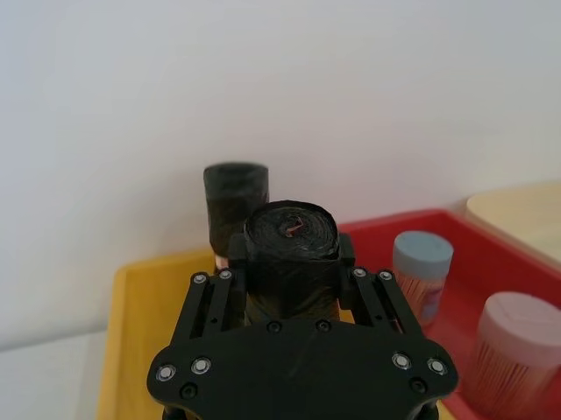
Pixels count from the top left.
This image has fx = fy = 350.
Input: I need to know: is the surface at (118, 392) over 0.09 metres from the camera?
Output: yes
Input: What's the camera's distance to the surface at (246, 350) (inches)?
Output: Roughly 4 inches.
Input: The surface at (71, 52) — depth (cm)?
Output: I'd say 23 centimetres.
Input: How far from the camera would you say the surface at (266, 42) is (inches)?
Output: I'd estimate 10 inches.
